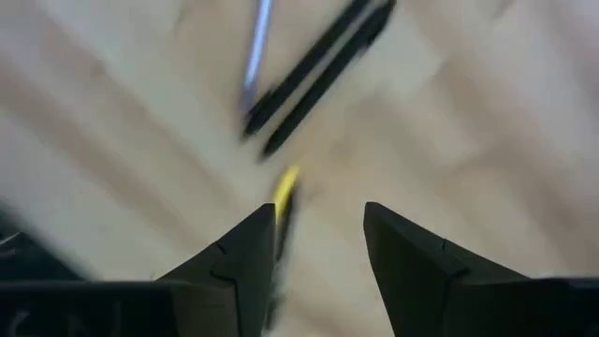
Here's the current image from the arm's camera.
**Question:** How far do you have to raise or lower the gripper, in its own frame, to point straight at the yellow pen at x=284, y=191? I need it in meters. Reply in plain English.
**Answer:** The TCP, moving up or down in the gripper's frame to center on the yellow pen at x=284, y=191, needs to go 0.040 meters down.

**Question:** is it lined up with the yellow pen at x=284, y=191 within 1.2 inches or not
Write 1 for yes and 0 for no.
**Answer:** 0

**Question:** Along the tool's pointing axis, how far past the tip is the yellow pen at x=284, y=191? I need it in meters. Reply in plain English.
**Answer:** The approach depth from the fingertips to the yellow pen at x=284, y=191 is about 0.110 meters.

